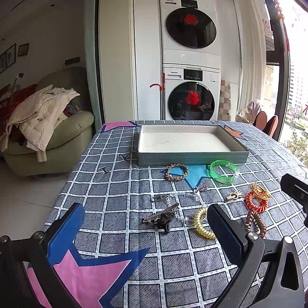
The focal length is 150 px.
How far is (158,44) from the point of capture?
3.735 feet

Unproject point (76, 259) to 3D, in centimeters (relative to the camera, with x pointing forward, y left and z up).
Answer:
(14.3, 10.7, -14.6)

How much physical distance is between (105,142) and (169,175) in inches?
10.30

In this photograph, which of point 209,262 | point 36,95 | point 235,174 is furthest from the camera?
point 36,95

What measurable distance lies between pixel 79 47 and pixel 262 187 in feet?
7.796

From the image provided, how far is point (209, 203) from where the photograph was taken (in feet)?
0.780

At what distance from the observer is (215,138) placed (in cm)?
48.4

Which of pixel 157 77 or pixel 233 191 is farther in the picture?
pixel 157 77

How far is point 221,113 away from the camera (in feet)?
4.931

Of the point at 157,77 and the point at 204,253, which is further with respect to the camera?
the point at 157,77

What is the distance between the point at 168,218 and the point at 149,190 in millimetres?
75

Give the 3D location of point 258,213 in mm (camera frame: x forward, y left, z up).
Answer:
(202, -195, -106)

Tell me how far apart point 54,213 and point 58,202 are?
0.029 metres

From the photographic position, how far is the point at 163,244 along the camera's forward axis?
173 millimetres

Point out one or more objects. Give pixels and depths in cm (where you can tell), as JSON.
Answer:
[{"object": "shallow grey-green tray", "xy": [191, 158], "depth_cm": 33.2}, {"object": "clear bead chain", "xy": [179, 196]}, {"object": "green bangle", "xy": [223, 171]}, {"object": "braided bracelet", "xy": [176, 172]}, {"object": "silver hair clip", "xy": [161, 216], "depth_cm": 20.8}]

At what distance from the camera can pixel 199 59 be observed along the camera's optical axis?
3.877 ft

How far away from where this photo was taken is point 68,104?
1057 millimetres

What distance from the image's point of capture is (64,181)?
3.568ft
